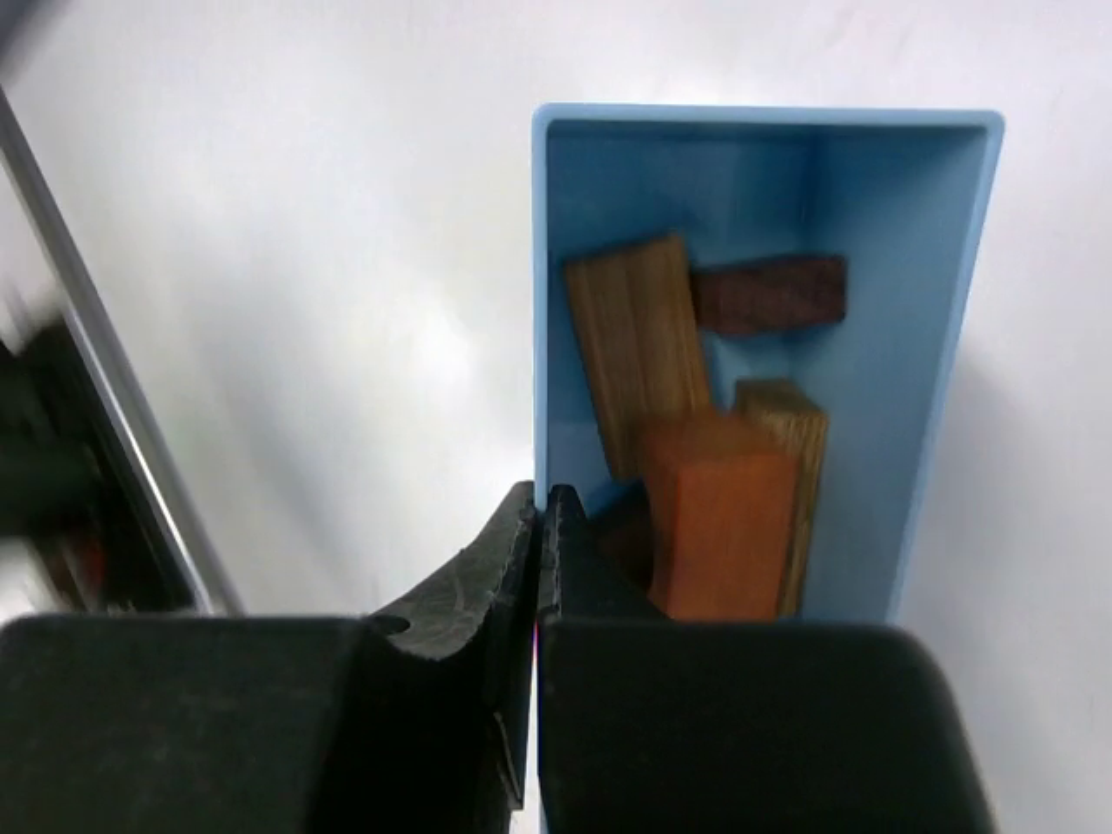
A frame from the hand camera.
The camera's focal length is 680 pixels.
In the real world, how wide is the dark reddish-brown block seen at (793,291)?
1.6 centimetres
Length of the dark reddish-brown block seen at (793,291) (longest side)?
3.4 centimetres
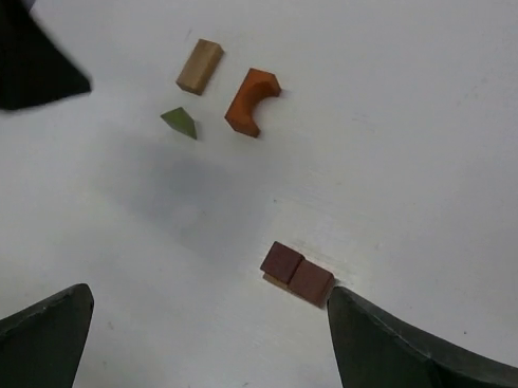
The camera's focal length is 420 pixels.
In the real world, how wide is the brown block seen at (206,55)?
3.2 centimetres
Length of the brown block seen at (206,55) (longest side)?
6.4 centimetres
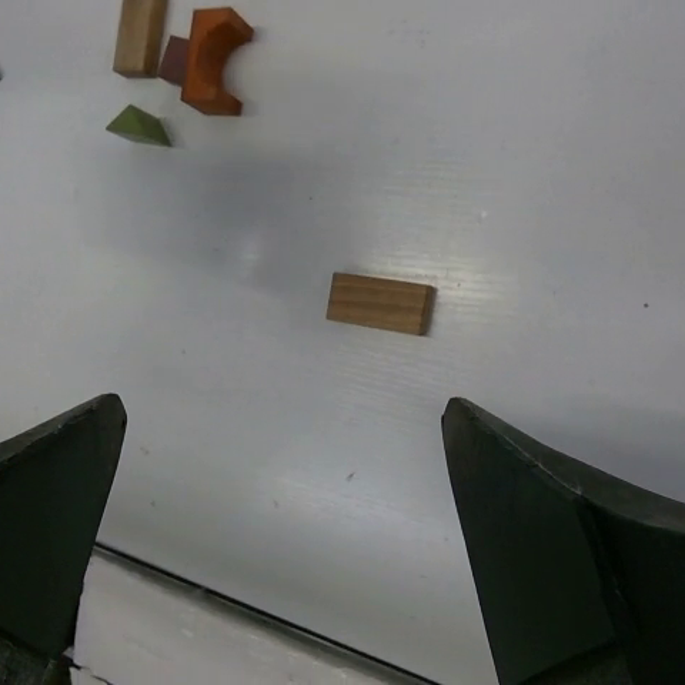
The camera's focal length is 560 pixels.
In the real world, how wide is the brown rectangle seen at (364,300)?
2.8 centimetres
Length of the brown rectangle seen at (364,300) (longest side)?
6.2 centimetres
